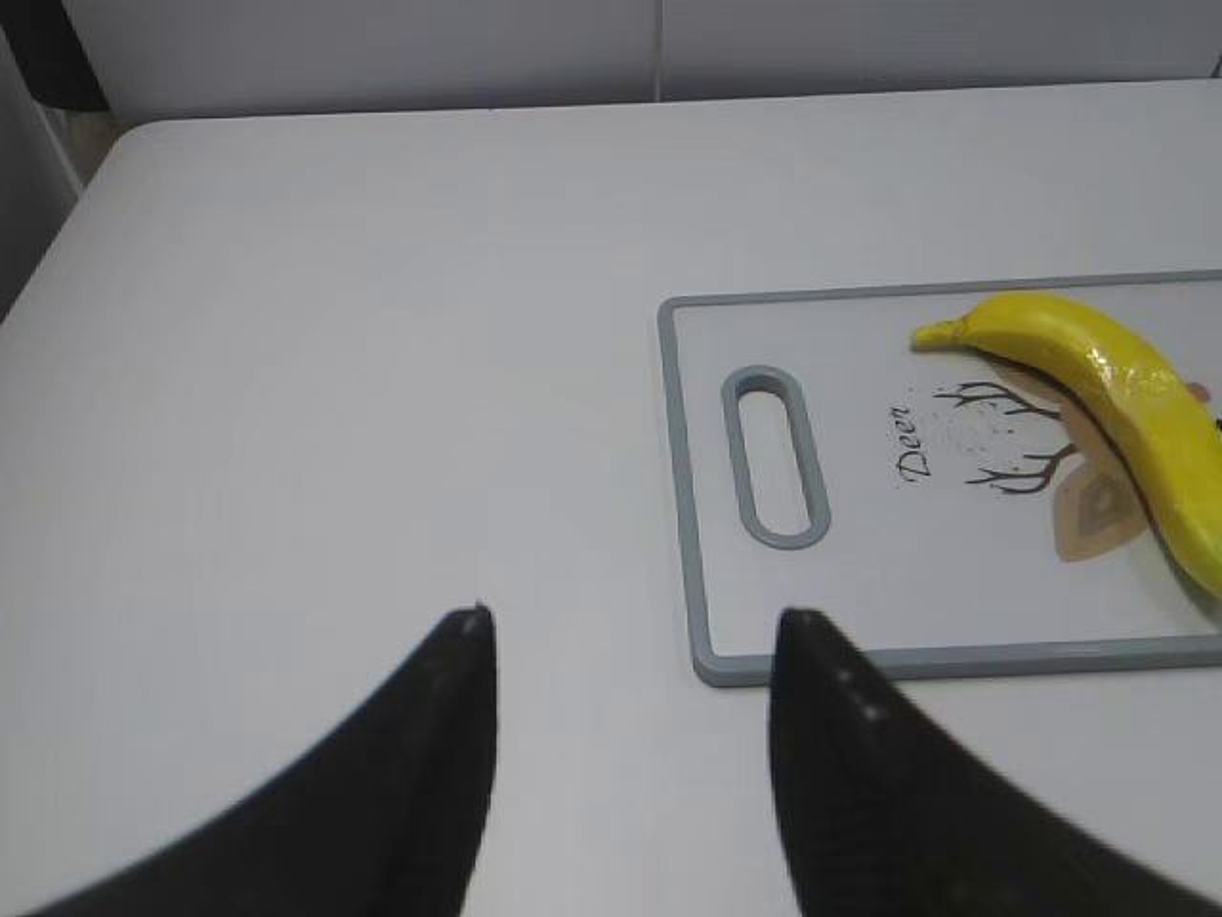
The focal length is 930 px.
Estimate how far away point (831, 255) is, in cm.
54.7
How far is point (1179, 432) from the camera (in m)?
0.405
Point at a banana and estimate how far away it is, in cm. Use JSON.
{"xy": [1142, 405], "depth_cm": 41.7}
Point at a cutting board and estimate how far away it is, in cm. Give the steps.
Position in the image: (930, 497)
Edges: (677, 494), (1127, 472)
Size in the image = √((1127 − 677)² + (494 − 472)²) = 451 px
Physical size ≈ 20.2 cm
Distance from the camera = focal length × physical size ÷ size in the image = 930 × 20.2 ÷ 451 = 41.7 cm
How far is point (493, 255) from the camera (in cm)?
56.2
